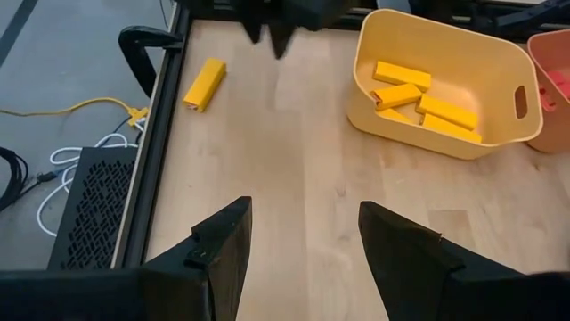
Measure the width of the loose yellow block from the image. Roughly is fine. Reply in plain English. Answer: In reality, the loose yellow block is 30 millimetres wide.
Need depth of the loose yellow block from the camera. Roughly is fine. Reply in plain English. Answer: In camera coordinates, the loose yellow block has a depth of 356 millimetres.
